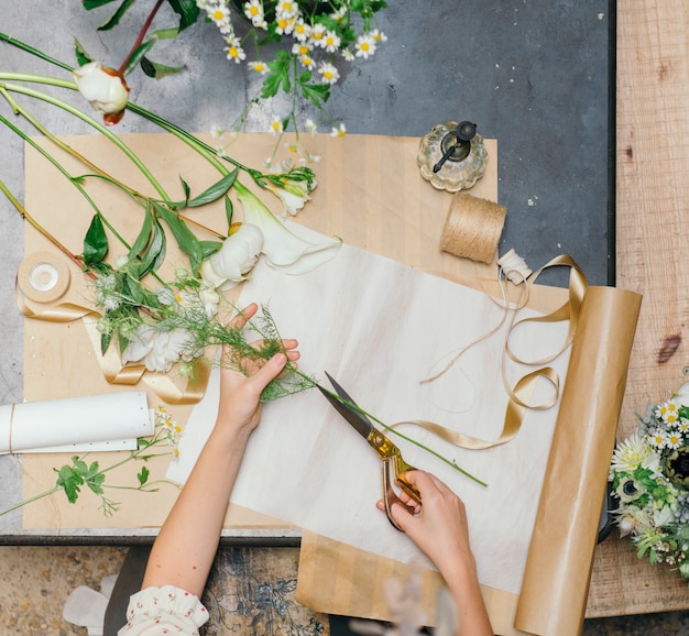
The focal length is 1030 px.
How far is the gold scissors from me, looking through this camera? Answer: Approx. 138 centimeters
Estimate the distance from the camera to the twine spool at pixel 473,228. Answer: Approx. 138 centimeters
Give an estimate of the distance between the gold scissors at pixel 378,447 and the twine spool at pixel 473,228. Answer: Approx. 32 centimeters
